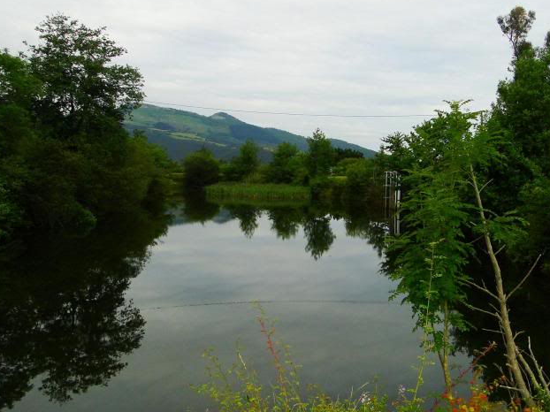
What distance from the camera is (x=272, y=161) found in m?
37.4

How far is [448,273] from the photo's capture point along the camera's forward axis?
17.5 feet

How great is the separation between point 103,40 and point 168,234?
1111 cm

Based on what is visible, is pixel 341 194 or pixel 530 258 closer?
pixel 530 258

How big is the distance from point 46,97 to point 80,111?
65.7 inches

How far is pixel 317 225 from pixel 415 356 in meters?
23.6

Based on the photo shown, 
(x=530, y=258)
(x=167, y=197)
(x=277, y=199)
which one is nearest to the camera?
(x=530, y=258)

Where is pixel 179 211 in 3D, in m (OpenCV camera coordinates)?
(-7.26, 0.43, 37.64)

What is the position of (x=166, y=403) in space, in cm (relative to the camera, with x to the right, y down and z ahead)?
(-154, 282, 706)

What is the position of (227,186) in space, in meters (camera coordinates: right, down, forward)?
(-3.01, -1.23, 31.26)

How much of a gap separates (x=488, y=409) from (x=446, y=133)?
3077mm

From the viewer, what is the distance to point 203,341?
9.96m

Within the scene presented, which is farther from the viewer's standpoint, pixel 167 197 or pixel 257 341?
pixel 167 197

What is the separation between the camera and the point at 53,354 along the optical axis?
933cm

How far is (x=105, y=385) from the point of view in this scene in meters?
7.89

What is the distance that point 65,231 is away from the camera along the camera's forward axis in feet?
74.1

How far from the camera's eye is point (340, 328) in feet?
35.6

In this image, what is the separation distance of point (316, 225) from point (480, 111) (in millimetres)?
26351

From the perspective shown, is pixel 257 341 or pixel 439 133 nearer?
pixel 439 133

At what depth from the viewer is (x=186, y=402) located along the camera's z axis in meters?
7.04

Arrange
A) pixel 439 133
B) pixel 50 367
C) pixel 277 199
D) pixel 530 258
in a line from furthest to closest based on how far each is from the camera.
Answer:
1. pixel 277 199
2. pixel 530 258
3. pixel 50 367
4. pixel 439 133

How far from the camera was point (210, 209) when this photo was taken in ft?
116

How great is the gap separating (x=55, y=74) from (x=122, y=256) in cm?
712
